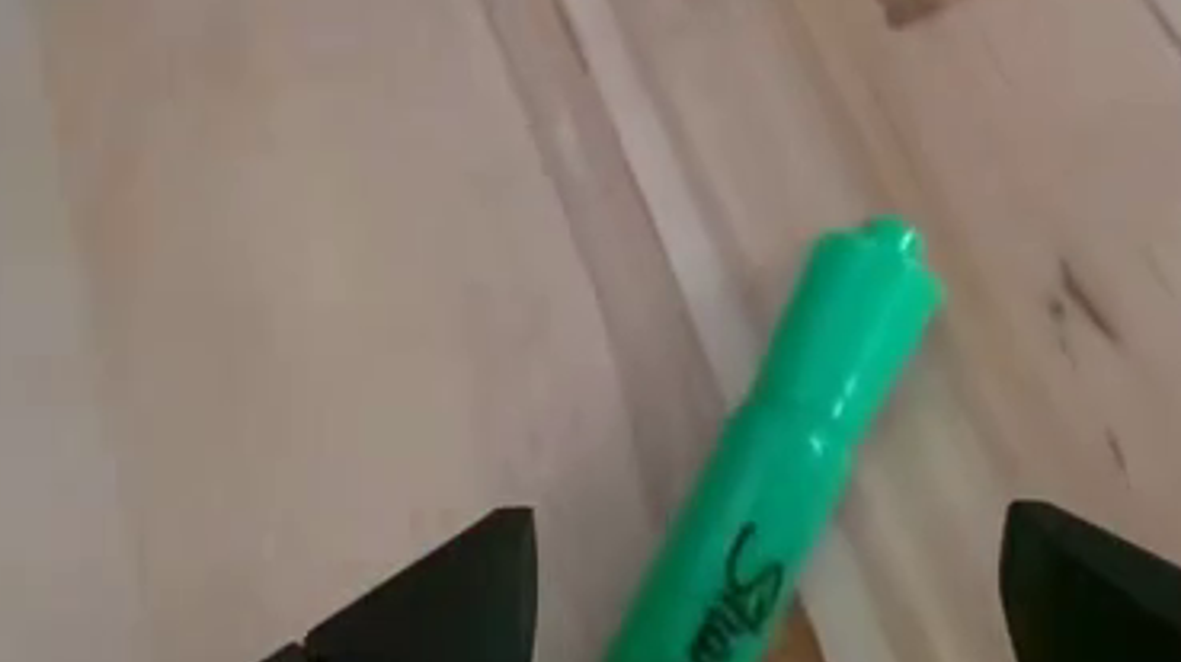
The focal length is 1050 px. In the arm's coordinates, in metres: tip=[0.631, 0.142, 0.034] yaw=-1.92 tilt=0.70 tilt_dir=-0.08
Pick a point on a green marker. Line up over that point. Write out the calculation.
Green marker: pixel (750, 545)
Going straight down, the gripper lands at: (781, 563)
Error right in the picture ≈ -0.003 m
Error up in the picture ≈ 0.002 m
Picture right, in the arm's axes = (cos(yaw), sin(yaw)) = (cos(-1.92), sin(-1.92)) = (-0.342, -0.940)
Picture up, in the arm's axes = (-sin(yaw), cos(yaw)) = (0.940, -0.342)
Move = error right * picture right + error up * picture up = -0.003 * (-0.342, -0.940) + 0.002 * (0.940, -0.342) = (0.003, 0.002) m
New position = tip + move = (0.631, 0.142) + (0.003, 0.002) = (0.634, 0.144) m
Length of the move = sqrt(0.003^2 + 0.002^2) = 0.004 m
Lined up before moving (within 0.02 m)? 0.004 < 0.02, so yes
